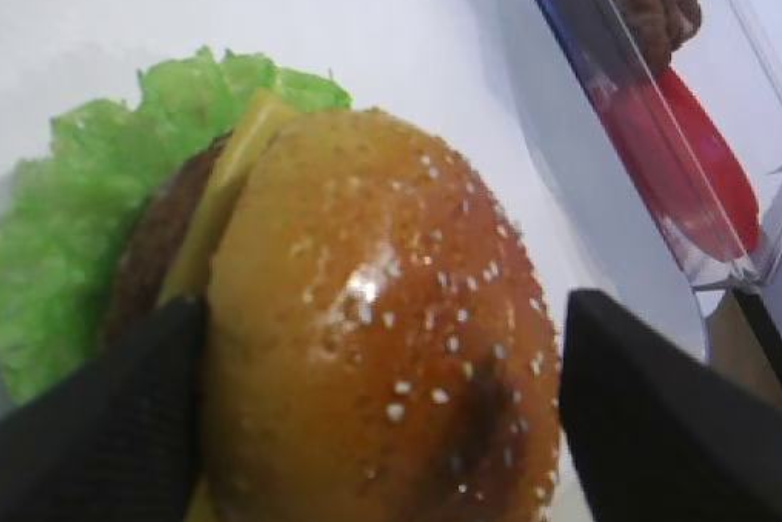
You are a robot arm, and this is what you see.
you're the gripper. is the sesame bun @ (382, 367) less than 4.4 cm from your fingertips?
yes
